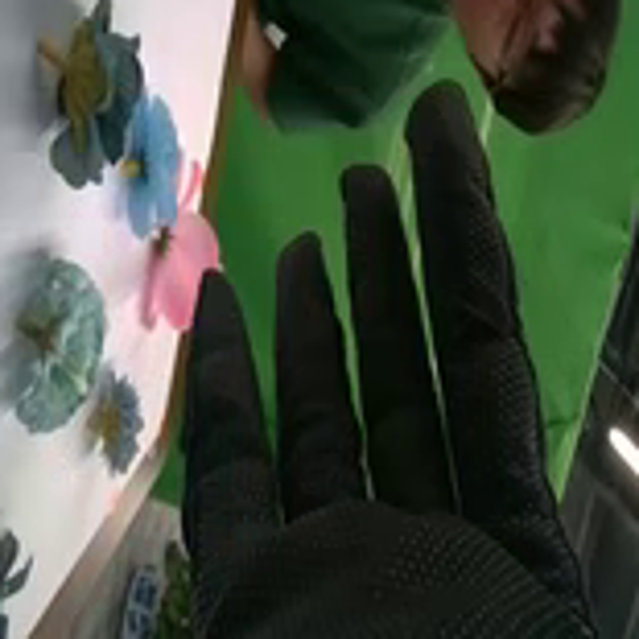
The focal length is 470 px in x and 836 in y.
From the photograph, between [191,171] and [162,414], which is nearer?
[191,171]

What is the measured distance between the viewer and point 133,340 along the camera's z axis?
0.342 m

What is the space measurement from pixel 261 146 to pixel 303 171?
12.4cm

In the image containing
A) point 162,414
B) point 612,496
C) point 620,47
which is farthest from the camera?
point 612,496

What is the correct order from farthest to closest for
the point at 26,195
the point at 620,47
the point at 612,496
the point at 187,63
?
the point at 612,496 > the point at 620,47 > the point at 187,63 > the point at 26,195

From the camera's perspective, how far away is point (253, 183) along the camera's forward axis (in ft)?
4.456

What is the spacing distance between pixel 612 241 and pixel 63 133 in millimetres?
1435

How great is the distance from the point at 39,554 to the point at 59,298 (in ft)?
0.343

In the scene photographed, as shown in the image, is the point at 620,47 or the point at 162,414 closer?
the point at 162,414

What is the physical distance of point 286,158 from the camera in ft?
4.424

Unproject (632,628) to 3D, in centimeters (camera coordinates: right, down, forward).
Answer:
(136.7, 76.3, 191.5)

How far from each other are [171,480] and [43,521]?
1.256m

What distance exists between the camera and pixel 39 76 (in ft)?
0.632

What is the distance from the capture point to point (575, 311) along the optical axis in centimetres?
130.0

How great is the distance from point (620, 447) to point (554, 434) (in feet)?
2.411

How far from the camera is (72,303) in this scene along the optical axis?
208mm

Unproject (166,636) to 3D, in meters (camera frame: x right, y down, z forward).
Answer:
(-0.777, 0.921, 2.546)

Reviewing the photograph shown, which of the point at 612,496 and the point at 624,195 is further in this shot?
the point at 612,496

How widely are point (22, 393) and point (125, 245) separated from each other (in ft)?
0.278

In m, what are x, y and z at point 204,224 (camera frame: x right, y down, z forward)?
(-0.079, -0.037, 0.333)

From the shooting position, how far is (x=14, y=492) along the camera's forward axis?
23.8cm

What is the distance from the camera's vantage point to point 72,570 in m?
0.319

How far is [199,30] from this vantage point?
0.342m
